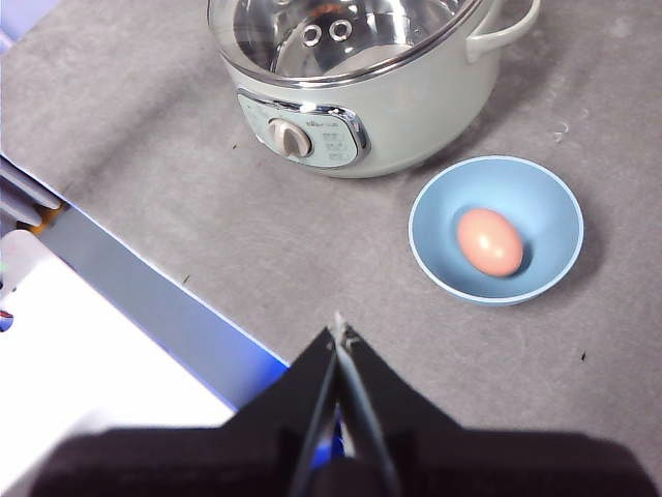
I need the width of the brown egg. Give it in millimetres. Answer in a sentence.

The brown egg is roughly 59 mm across.

From where the camera stands, is the lid or the brown egg closer? Answer in a sentence.

Between the lid and the brown egg, the one more in the foreground is the brown egg.

